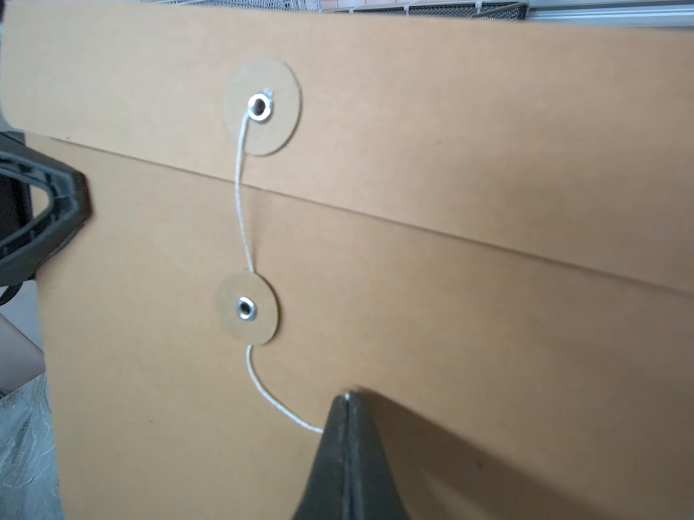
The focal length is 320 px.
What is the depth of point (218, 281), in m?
0.104
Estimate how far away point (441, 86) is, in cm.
6.9
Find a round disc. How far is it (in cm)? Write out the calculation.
Location: (252, 324)
Opposite edges: (248, 271), (248, 344)
Span in the image = 344 - 271 = 73 px
Real span: about 2.4 cm
Depth = focal length * real span / span in the image = 320 * 2.4 / 73 = 10.5 cm
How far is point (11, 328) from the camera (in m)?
0.529
